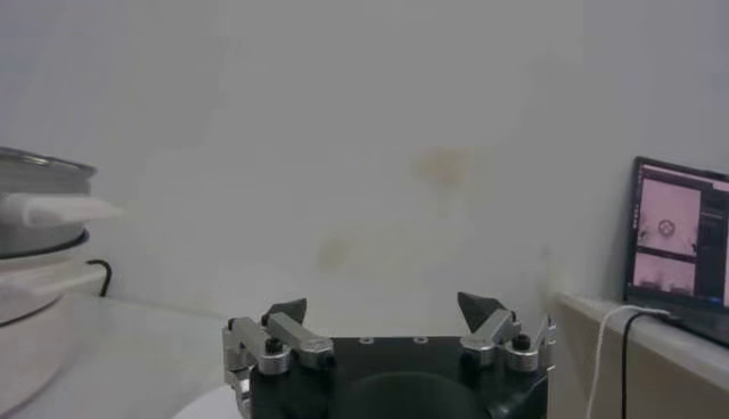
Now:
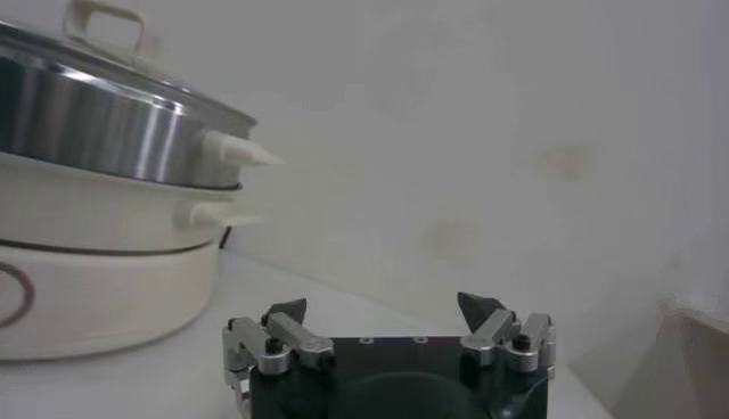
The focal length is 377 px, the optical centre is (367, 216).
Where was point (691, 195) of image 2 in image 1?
[552, 190]
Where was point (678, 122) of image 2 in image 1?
[533, 125]
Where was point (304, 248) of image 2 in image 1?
[194, 284]
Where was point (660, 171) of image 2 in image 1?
[523, 171]
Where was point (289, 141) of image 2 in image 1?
[166, 175]
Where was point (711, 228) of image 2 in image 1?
[570, 217]
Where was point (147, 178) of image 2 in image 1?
out of view
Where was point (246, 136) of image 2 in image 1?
[82, 188]
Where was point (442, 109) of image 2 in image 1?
[319, 130]
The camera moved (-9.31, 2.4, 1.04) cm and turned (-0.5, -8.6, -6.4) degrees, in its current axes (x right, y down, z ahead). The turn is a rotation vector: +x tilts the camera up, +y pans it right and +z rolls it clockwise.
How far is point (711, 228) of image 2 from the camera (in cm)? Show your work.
Same point in image 1: (570, 217)
Lens distortion: small
Corrected for the turn = (570, 217) rotated by (0.5, 8.6, 6.4) degrees = (648, 242)
Disparity in x = 648 - 711 = -63 px
Pixels from centre = 648 - 367 = 281 px
Depth = (focal length · move right - pixels from centre · move ahead) / disparity = (377 · (-9.31) - 281 · 1.04) / (-63) = (-3509.87 - 292.24) / (-63) = -3802.11 / (-63) = 60.4 cm
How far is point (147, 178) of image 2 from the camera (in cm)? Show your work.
Same point in image 1: out of view, so can't triangulate
Depth by eye ≈ 27.5 cm
